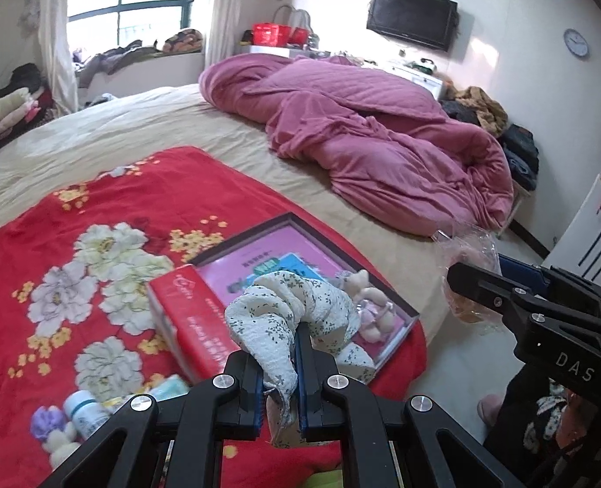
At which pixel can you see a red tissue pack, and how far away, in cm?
(189, 309), 27.4 cm

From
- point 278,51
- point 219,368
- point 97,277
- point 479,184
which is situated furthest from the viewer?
point 278,51

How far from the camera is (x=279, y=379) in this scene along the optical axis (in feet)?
0.26

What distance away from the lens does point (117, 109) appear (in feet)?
3.46

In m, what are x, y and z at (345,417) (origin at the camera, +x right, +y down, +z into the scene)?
(0.014, 0.049, 0.065)

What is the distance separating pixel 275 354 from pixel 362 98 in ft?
2.97

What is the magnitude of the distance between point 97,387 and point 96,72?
2.86 metres

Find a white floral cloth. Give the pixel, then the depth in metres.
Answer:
(289, 309), 0.105 metres

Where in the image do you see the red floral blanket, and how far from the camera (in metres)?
[71,222], 0.434 metres

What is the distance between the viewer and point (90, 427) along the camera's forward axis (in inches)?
6.88

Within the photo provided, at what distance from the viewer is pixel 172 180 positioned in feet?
1.94

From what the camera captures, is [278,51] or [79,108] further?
[278,51]

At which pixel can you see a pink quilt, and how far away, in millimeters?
[376, 135], 620 millimeters

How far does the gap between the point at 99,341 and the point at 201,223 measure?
294 millimetres

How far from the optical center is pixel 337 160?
618 mm

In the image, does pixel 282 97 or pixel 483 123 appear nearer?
pixel 282 97

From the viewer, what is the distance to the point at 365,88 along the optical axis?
81.6 cm

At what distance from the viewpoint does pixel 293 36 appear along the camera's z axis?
2.40m

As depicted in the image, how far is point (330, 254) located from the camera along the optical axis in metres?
0.48

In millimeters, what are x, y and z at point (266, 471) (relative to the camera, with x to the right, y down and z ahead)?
(-32, 238, 207)

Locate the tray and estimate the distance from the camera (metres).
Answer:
(245,240), 0.465 metres

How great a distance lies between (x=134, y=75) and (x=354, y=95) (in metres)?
2.50

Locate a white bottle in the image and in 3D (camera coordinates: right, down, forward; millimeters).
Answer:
[84,410], at (-245, 187, 187)
